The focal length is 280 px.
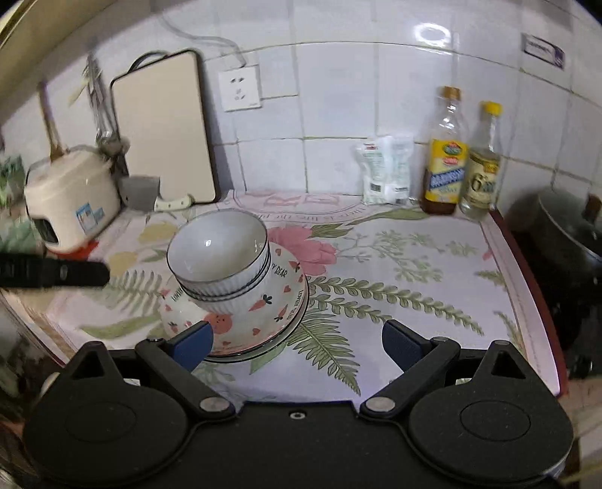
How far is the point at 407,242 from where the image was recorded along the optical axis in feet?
1.536

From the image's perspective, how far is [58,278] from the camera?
0.391ft

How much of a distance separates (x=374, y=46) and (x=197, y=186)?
0.486 m

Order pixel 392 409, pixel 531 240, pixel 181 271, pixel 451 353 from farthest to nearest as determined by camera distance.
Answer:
pixel 531 240
pixel 181 271
pixel 451 353
pixel 392 409

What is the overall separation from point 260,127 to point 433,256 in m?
0.430

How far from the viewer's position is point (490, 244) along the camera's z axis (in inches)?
17.52

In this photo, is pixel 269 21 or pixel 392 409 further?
pixel 269 21

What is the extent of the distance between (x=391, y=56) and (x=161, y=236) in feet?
1.933

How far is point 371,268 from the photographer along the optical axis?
431mm

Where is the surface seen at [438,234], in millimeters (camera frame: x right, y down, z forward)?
(267, -50, 477)

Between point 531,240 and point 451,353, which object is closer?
point 451,353

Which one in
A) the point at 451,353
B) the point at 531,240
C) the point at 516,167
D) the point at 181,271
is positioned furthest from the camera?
the point at 516,167

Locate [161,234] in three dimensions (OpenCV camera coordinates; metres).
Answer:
(-0.296, -0.059, 0.564)

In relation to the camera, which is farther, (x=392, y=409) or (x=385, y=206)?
(x=385, y=206)

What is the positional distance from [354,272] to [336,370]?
0.550 feet

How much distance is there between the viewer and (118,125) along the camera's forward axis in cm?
54.9

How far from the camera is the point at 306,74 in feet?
1.480

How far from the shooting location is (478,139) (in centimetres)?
42.8

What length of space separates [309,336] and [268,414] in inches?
11.87

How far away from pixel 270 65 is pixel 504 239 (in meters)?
0.579

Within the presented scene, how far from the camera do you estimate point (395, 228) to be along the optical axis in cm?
49.9

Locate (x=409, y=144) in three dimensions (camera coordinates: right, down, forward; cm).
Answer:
(22.1, -22.9, 48.5)

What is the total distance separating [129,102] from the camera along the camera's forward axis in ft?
1.675
